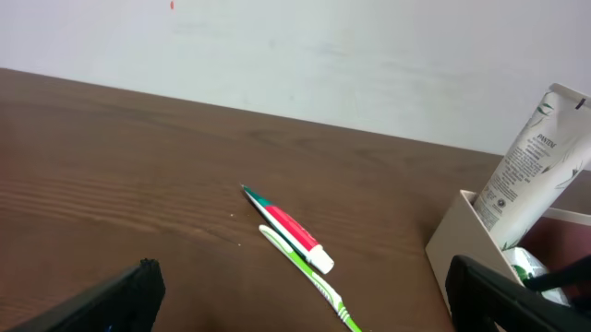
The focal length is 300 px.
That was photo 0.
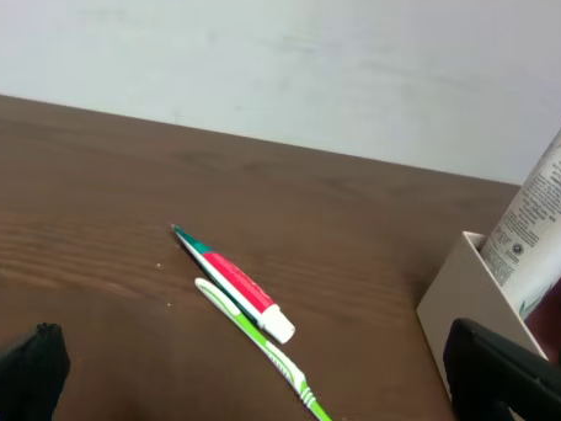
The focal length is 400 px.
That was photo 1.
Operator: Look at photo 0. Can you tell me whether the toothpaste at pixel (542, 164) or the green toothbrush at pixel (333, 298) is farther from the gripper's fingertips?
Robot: toothpaste
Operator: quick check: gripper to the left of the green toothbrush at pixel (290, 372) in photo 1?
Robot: Yes.
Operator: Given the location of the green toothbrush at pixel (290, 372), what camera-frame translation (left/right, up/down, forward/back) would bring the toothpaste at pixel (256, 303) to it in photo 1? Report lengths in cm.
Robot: right 2.3 / down 3.9 / back 3.4
